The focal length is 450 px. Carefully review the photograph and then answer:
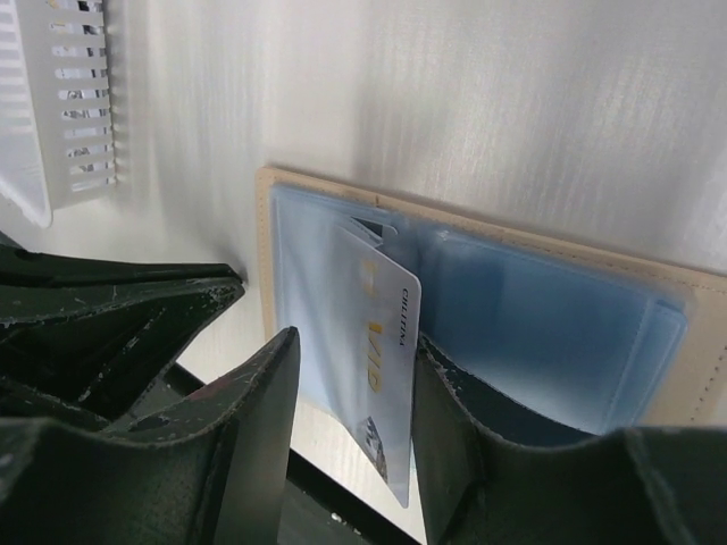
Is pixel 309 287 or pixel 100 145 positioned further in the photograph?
pixel 100 145

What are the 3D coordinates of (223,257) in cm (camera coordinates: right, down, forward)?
(-6.8, -0.9, 21.5)

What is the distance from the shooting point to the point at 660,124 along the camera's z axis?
0.316 ft

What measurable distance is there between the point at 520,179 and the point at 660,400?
6.6cm

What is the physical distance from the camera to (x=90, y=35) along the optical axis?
0.684ft

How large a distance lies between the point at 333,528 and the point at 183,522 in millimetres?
199

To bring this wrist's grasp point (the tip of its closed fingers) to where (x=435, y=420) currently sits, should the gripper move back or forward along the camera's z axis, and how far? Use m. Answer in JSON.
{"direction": "back", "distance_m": 0.056}

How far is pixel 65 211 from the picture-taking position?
32.3 cm

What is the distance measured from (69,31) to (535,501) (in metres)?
0.254

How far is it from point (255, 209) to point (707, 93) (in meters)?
0.153

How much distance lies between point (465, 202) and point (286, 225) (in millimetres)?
75

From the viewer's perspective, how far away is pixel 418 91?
0.129 m

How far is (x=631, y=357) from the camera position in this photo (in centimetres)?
11.1

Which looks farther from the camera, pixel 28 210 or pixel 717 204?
pixel 28 210

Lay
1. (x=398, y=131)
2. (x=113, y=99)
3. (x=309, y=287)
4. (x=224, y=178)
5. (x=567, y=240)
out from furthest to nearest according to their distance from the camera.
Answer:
(x=113, y=99)
(x=224, y=178)
(x=309, y=287)
(x=398, y=131)
(x=567, y=240)

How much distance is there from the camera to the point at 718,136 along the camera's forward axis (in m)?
0.091

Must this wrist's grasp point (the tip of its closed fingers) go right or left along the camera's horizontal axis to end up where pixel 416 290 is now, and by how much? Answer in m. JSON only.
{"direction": "right", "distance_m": 0.018}

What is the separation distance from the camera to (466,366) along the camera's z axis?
0.465ft

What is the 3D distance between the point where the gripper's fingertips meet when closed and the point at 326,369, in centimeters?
3.8

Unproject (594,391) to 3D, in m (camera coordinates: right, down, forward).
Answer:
(0.062, 0.031, 0.119)

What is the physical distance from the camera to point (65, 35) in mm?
199

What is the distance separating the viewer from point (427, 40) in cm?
12.2

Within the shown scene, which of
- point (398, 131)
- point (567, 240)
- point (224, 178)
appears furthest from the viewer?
point (224, 178)

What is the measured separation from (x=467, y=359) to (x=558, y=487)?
9.6 centimetres

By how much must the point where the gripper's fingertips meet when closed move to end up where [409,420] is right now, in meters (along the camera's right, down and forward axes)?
(0.018, 0.025, -0.009)

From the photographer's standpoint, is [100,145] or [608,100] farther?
[100,145]

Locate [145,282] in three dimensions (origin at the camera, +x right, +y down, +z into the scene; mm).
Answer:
(-89, 2, 181)
